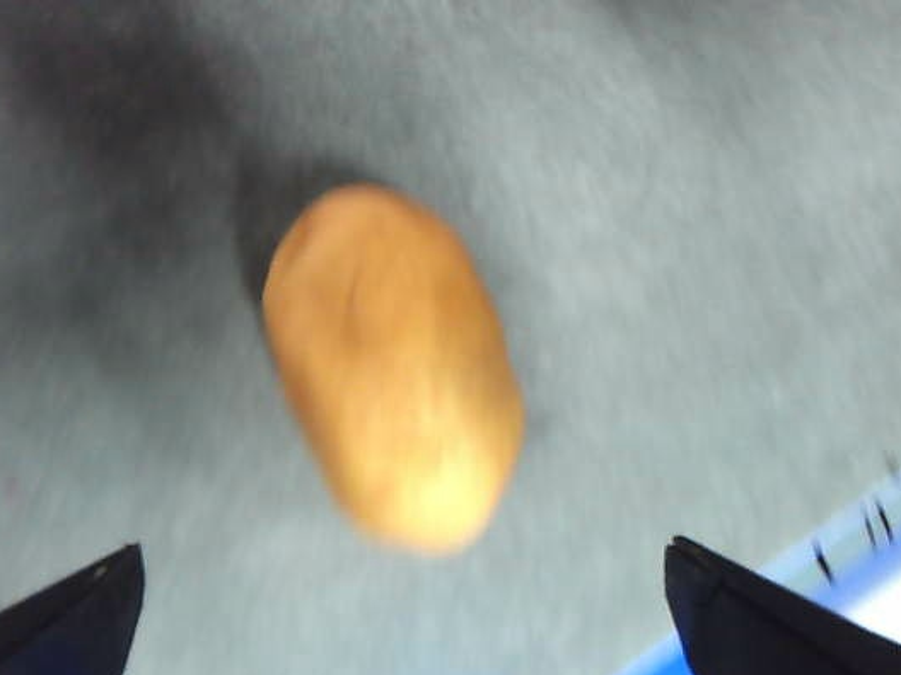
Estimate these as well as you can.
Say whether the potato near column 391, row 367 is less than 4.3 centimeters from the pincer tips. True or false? false
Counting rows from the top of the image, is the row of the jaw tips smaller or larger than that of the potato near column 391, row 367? larger
